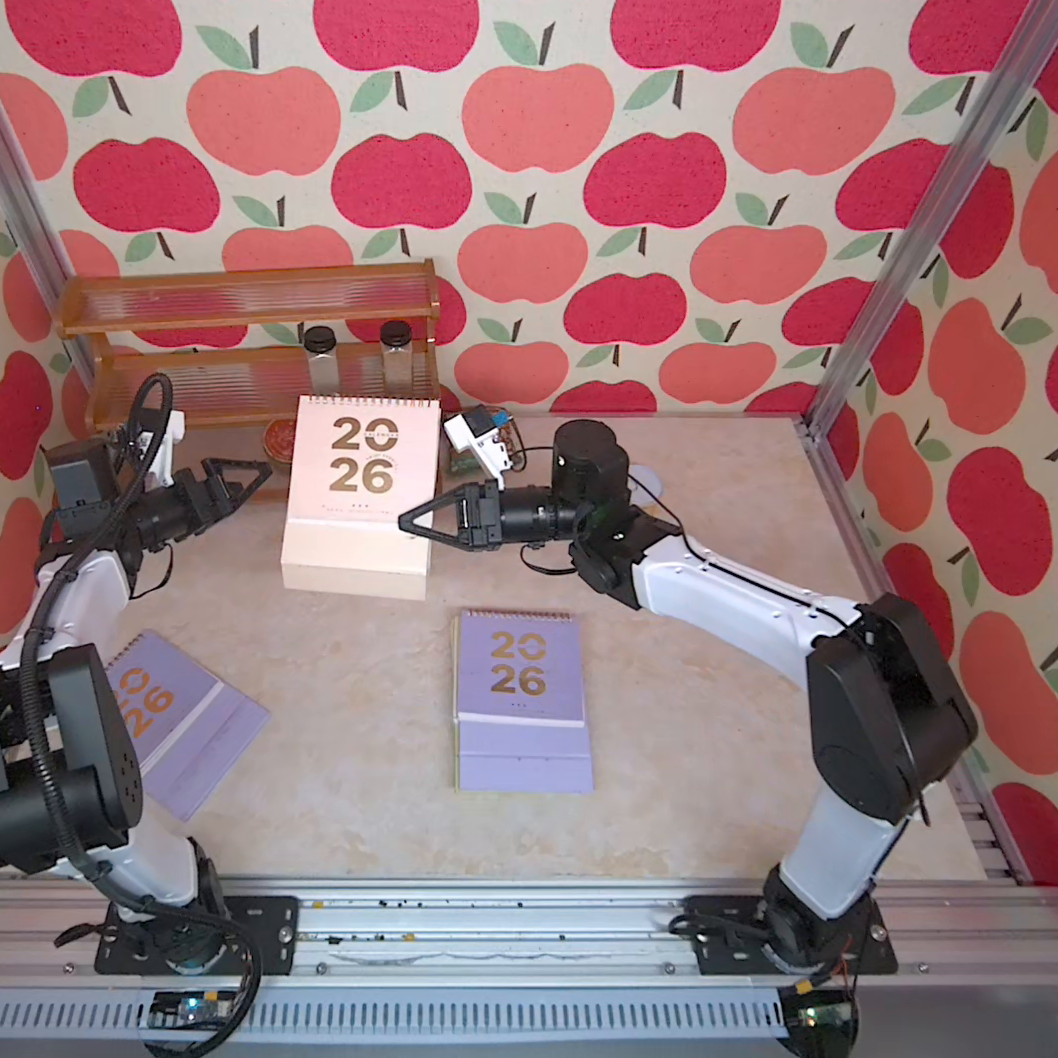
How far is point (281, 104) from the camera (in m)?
0.89
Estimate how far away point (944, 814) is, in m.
0.84
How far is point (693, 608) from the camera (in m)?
0.60
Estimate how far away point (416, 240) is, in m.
1.03
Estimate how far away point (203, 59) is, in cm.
85.0
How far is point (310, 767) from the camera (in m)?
0.87
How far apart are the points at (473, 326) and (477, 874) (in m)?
0.76
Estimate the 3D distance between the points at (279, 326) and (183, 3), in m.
0.43
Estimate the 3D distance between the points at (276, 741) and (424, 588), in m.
0.31
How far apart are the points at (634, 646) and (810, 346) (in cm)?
58.0
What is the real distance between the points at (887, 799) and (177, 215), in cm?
100.0
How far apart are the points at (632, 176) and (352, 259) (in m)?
0.40
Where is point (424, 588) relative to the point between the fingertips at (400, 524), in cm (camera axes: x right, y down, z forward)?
2.4, 6.4, -0.5
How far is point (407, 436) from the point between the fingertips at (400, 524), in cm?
9.2
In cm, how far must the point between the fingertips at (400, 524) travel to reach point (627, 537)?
22.4
